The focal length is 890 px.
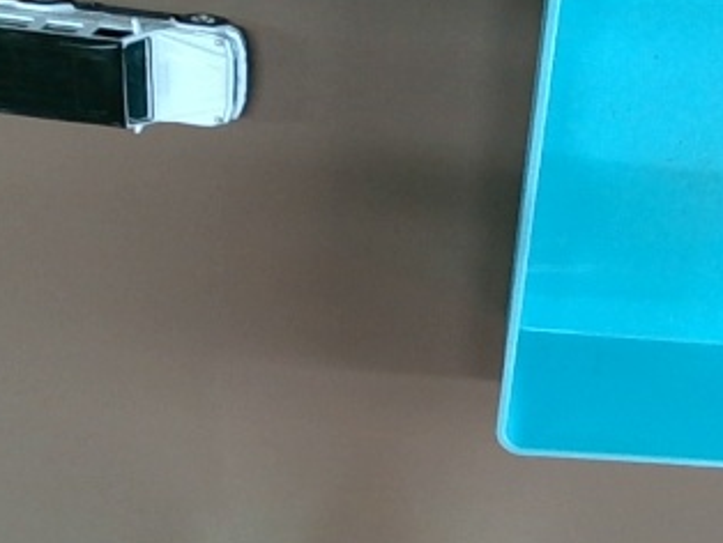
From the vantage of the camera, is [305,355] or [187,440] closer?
[305,355]

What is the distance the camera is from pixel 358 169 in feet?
1.598

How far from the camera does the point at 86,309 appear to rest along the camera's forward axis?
549 mm

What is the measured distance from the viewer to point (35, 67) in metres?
0.421

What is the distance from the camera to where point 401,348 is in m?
0.541

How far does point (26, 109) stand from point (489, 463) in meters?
0.349

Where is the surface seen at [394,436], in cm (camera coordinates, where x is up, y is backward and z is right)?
(-10.6, -57.4, 2.2)

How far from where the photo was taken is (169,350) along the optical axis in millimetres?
559

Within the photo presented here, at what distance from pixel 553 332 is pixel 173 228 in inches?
9.02

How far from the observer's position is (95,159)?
0.501 m

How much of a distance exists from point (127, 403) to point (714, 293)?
0.370 meters

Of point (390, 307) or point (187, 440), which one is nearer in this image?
point (390, 307)

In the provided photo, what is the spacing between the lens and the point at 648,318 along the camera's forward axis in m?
0.513

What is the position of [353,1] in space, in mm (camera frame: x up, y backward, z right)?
(135, -444, -4)

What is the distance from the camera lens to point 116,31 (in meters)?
0.423

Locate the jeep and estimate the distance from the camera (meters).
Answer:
[109, 70], 0.416 meters

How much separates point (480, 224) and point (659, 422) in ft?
0.468

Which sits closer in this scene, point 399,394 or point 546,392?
point 546,392
